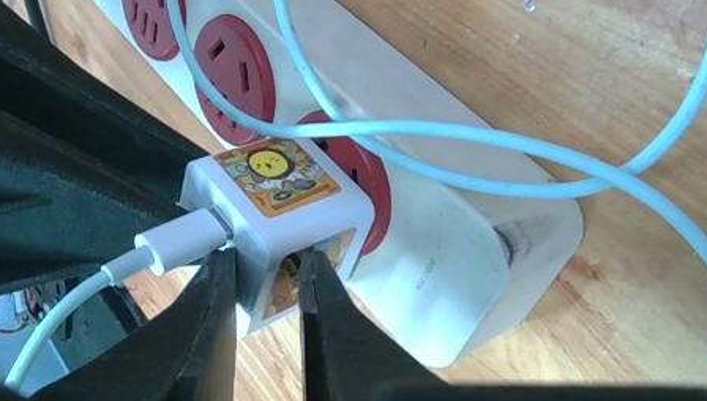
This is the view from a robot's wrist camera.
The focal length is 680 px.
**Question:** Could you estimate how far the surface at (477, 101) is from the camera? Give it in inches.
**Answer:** I'd say 6.5 in.

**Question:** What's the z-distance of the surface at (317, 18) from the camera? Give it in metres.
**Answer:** 0.179 m from the camera.

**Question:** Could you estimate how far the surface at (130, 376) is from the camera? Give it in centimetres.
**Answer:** Somewhere near 7.7 cm.

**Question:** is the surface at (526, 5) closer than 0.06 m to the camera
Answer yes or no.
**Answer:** no

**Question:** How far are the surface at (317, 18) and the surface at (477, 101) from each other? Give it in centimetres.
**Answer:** My estimate is 4.8 cm.

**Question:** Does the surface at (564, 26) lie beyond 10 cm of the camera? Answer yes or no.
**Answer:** yes

